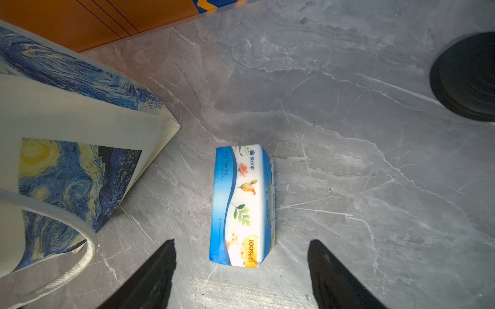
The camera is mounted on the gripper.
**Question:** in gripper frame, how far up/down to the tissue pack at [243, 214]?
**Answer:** Down: 6.4 centimeters

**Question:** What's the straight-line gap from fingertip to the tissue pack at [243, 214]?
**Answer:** Approx. 10.9 centimeters

